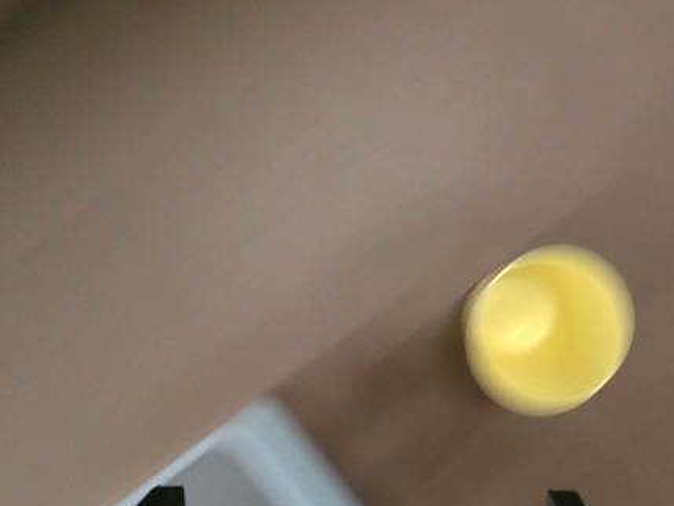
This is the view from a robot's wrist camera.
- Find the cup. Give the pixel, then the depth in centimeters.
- (550, 329), 36.1 cm
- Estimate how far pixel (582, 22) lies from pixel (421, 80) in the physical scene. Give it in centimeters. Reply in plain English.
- The distance is about 10.4 cm.
